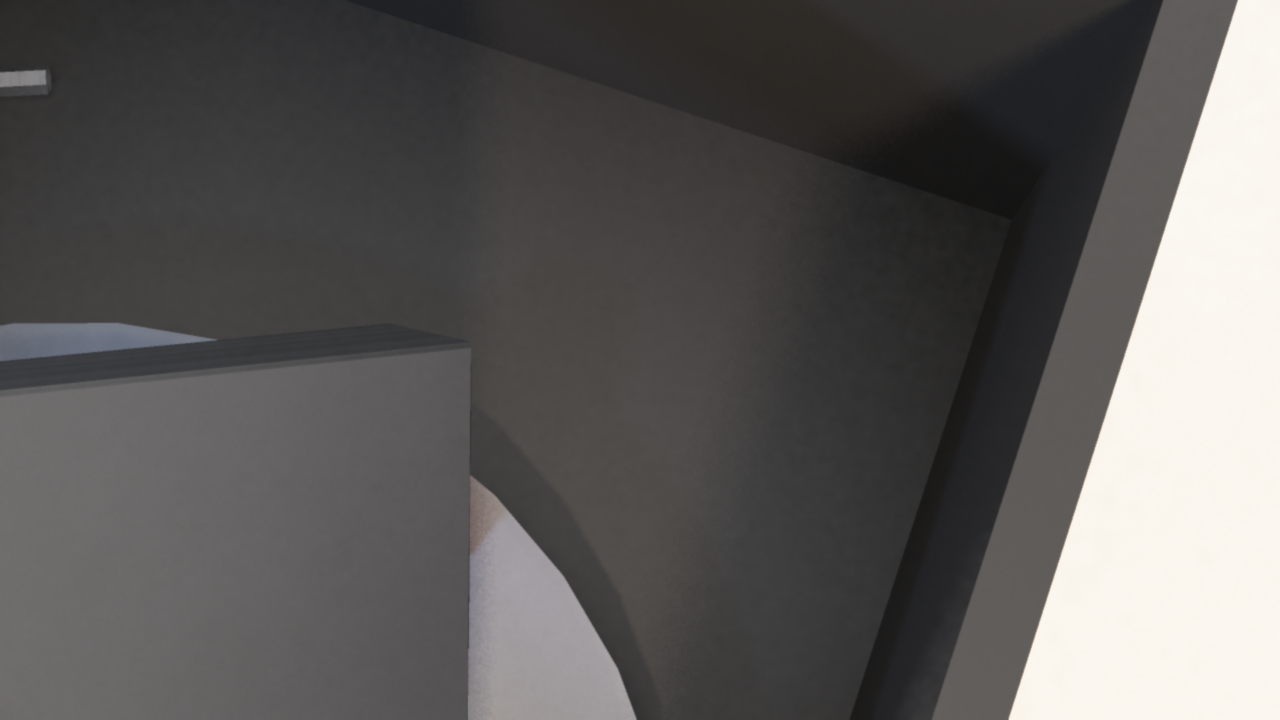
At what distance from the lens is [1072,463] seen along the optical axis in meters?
0.524

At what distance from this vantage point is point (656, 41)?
69.4 cm

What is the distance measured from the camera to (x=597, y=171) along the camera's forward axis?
75.0 centimetres

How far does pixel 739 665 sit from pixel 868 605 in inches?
1.17

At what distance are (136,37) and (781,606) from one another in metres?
0.182

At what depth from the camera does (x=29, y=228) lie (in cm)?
74.8

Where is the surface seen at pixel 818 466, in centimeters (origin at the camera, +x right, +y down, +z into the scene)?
(3.7, 2.2, 74.2)

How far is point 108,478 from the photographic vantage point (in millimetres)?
522

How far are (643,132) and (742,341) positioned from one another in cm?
4.9

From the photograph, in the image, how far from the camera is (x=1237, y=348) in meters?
0.749

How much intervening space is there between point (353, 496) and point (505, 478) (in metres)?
0.192

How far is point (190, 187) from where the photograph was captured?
74.9cm

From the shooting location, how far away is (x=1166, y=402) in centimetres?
74.7

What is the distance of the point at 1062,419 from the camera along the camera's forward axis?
525mm

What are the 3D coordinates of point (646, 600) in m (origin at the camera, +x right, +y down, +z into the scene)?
(0.001, 0.050, 0.738)

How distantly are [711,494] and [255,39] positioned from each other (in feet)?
0.449

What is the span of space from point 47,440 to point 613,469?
241 mm

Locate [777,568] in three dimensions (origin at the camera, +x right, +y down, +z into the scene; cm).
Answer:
(2.9, 4.3, 73.9)
